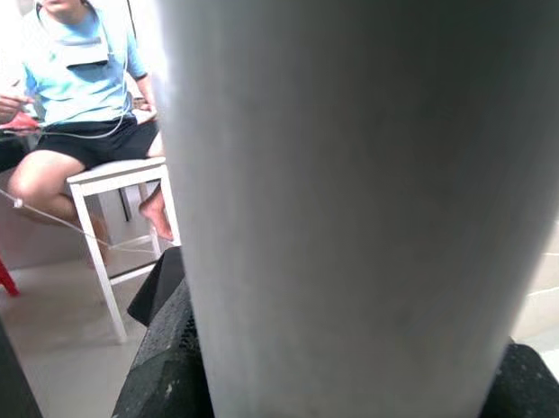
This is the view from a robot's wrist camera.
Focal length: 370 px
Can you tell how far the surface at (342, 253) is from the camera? Around 4.7 cm.
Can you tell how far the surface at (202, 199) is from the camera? Around 5.2 cm.
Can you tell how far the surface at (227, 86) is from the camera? Around 4.3 cm.
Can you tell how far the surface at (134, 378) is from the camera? Around 6.3 cm.
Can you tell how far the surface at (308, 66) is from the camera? Around 4.0 cm.
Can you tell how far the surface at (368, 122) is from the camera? Around 4.1 cm.
